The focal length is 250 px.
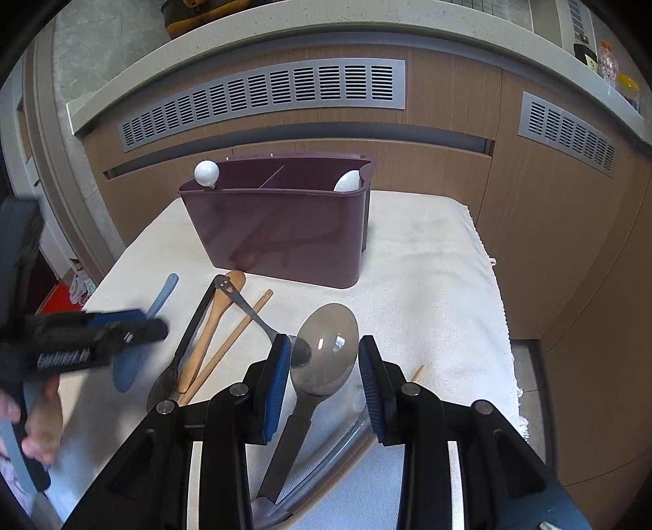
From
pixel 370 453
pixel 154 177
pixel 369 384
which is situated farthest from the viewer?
pixel 154 177

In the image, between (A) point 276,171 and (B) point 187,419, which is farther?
(A) point 276,171

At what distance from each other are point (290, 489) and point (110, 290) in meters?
0.347

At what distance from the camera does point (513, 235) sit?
1.260 ft

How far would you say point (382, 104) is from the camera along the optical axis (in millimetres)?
293

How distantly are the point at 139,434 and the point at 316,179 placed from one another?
24.9cm

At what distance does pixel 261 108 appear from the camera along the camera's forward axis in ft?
1.060

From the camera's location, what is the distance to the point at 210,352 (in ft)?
0.658

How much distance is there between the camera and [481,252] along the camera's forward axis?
0.263 meters

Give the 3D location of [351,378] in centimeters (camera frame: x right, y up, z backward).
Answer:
(2.0, -7.7, -17.8)

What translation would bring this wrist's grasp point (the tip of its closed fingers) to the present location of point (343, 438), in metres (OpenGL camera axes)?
(0.012, -0.074, -0.017)

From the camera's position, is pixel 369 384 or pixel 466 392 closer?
pixel 369 384

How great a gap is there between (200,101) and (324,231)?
362 millimetres

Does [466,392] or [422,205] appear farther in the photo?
[422,205]

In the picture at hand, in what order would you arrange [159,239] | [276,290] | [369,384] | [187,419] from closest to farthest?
[187,419] < [369,384] < [276,290] < [159,239]

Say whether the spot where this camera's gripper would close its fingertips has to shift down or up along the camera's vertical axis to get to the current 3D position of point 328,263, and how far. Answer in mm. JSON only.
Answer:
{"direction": "up", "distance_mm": 48}

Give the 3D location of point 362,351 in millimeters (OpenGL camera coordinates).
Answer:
(17, -35, -111)

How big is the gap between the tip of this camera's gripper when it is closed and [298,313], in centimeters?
10.1

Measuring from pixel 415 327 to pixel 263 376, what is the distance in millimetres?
152

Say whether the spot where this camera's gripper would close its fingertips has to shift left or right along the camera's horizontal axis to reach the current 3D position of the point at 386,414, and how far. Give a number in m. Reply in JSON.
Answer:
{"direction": "right", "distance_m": 0.019}

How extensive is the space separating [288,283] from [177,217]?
289mm

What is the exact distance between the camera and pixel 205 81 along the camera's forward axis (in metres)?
0.289

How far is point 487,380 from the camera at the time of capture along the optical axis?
0.154 meters

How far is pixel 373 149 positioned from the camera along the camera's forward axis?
0.348m

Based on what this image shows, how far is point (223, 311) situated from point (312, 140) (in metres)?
0.291

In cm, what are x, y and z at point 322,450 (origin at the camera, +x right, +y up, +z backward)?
(-0.1, -11.7, -14.0)

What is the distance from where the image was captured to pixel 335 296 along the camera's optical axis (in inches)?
9.42
